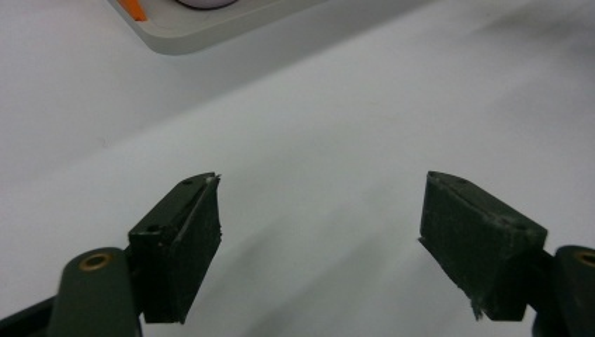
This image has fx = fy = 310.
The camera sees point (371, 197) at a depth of 137 millimeters.
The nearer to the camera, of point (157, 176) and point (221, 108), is point (157, 176).
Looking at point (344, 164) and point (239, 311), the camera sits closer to point (239, 311).
